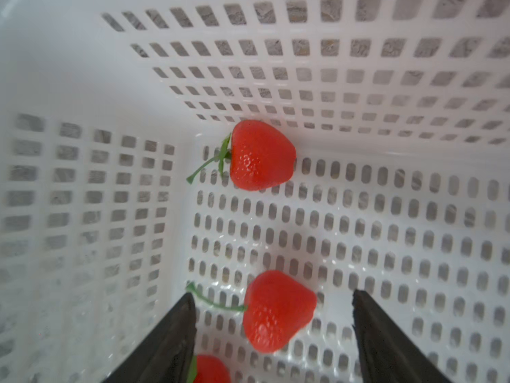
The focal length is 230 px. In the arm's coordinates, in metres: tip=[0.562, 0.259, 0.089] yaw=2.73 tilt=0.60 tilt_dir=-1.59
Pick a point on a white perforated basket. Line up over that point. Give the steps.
White perforated basket: pixel (436, 87)
Going straight down, the gripper lands at: (302, 262)
Gap right in the picture ≈ 0.062 m
Gap up in the picture ≈ 0.082 m
Picture right, in the arm's axes = (cos(yaw), sin(yaw)) = (cos(2.73), sin(2.73)) = (-0.916, 0.400)
Picture up, in the arm's axes = (-sin(yaw), cos(yaw)) = (-0.400, -0.916)
Move = gap right × picture right + gap up × picture up = 0.062 × (-0.916, 0.400) + 0.082 × (-0.400, -0.916) = (-0.090, -0.050) m
Target = tip + move = (0.562, 0.259) + (-0.090, -0.050) = (0.472, 0.209) m
Distance to move = √((-0.090)² + (-0.050)²) = 0.103 m
Already lined up (within 0.02 m)? 0.103 ≥ 0.02, so no
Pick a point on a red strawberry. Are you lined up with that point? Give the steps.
Red strawberry: pixel (211, 369)
Going straight down, the gripper lands at: (302, 262)
Gap right in the picture ≈ -0.060 m
Gap up in the picture ≈ -0.069 m
Picture right, in the arm's axes = (cos(yaw), sin(yaw)) = (cos(2.73), sin(2.73)) = (-0.916, 0.400)
Picture up, in the arm's axes = (-sin(yaw), cos(yaw)) = (-0.400, -0.916)
Move = gap right × picture right + gap up × picture up = -0.060 × (-0.916, 0.400) + (-0.069) × (-0.400, -0.916) = (0.083, 0.039) m
Target = tip + move = (0.562, 0.259) + (0.083, 0.039) = (0.645, 0.298) m
Distance to move = √(0.083² + 0.039²) = 0.092 m
Lined up (within 0.02 m)? 0.092 ≥ 0.02, so no
